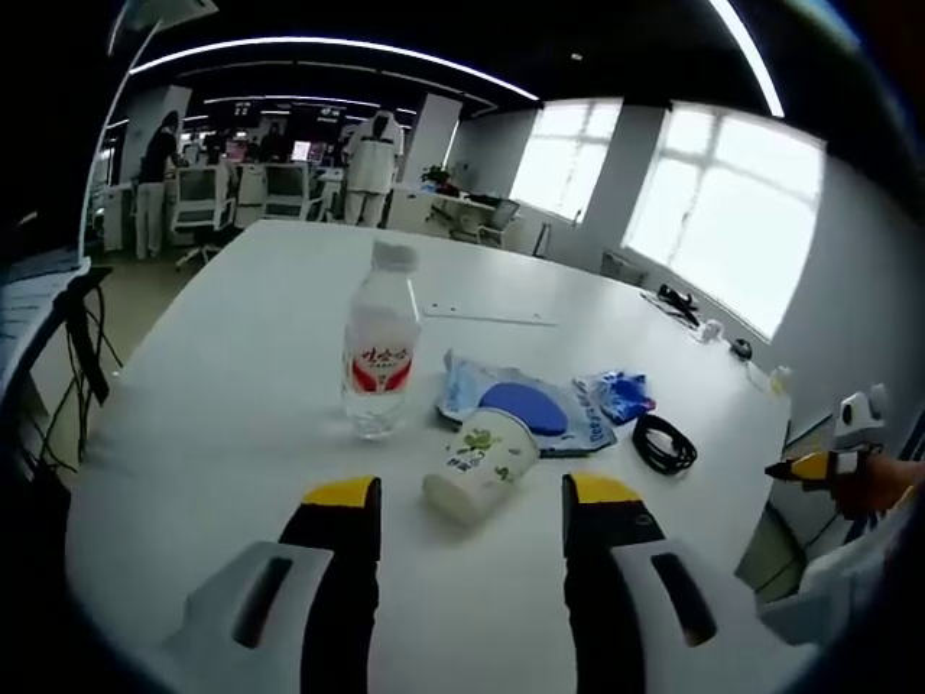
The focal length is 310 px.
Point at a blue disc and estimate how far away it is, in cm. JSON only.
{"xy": [522, 401], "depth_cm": 36.0}
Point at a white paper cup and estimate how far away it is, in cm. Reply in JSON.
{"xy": [493, 451], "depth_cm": 21.7}
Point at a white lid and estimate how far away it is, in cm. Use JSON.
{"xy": [390, 256], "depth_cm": 18.7}
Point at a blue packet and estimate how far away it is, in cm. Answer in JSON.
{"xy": [470, 379], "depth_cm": 36.4}
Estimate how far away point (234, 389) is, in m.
0.245
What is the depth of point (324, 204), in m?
2.451
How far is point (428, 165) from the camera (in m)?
5.111
